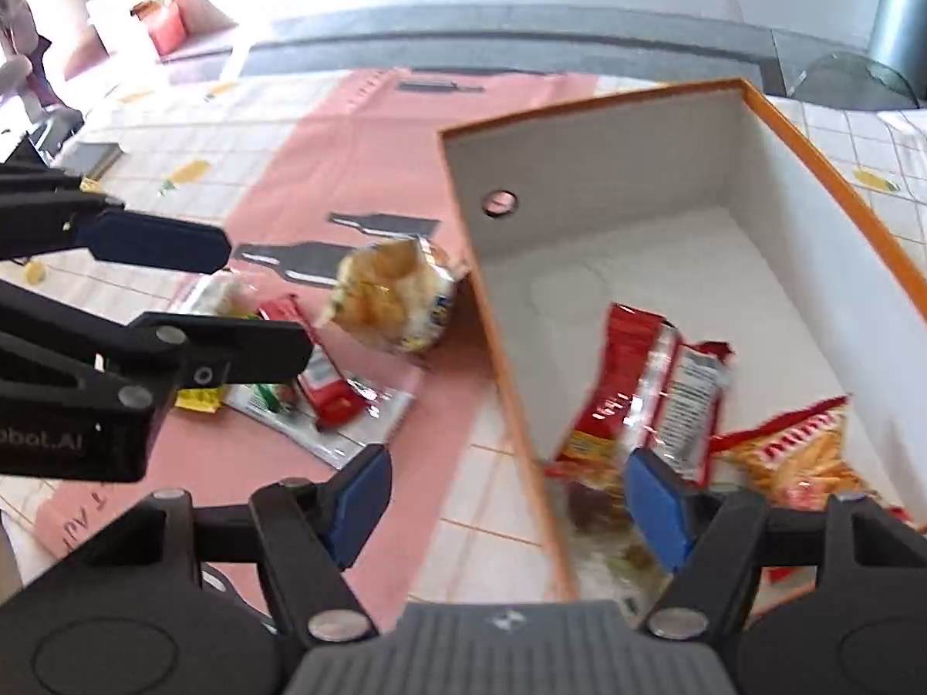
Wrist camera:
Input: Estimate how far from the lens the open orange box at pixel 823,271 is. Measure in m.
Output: Approximately 0.331 metres
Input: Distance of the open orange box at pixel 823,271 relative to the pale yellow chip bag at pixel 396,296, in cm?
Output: Approximately 27.1 centimetres
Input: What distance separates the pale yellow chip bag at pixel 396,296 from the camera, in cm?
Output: Approximately 35.0 centimetres
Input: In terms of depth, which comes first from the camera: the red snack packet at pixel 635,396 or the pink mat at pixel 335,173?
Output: The red snack packet
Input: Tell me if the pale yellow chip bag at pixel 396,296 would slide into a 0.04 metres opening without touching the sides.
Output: Nope
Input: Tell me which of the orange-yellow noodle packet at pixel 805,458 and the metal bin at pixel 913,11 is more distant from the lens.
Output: The metal bin
